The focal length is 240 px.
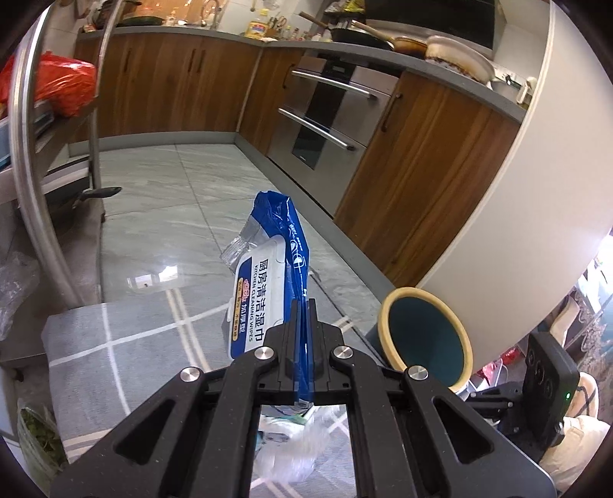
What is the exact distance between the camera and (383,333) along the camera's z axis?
37.2cm

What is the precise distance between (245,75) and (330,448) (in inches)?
68.31

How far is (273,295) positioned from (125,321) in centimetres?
28.2

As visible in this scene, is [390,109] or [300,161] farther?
[300,161]

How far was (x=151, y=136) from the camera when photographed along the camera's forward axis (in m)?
1.116

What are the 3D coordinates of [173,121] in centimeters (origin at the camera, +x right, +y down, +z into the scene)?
(-80.7, -80.6, 114.0)

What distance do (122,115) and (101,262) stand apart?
1003 millimetres

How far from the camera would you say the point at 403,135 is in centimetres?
62.0

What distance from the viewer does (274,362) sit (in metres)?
0.075

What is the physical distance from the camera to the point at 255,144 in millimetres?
1309

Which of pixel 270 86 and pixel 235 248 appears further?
pixel 270 86

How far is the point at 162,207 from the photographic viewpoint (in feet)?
2.634

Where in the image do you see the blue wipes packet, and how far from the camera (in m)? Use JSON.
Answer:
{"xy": [276, 268], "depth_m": 0.145}

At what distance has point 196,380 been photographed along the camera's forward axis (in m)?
0.062

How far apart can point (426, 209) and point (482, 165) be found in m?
0.220

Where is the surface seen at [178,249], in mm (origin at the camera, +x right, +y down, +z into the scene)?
(-404, -6, 691)

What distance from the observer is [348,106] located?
2.462ft

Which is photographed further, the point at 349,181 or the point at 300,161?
the point at 300,161
